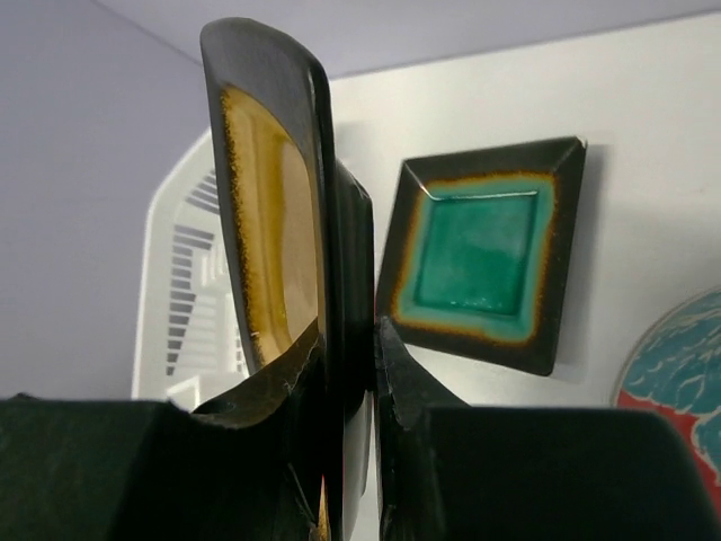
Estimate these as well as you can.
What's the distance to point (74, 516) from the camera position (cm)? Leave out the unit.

3.0

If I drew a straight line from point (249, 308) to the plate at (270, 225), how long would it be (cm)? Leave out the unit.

6.1

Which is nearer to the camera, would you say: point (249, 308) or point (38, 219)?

point (249, 308)

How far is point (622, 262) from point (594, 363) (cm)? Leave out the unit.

8.5

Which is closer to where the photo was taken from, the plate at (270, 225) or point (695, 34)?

plate at (270, 225)

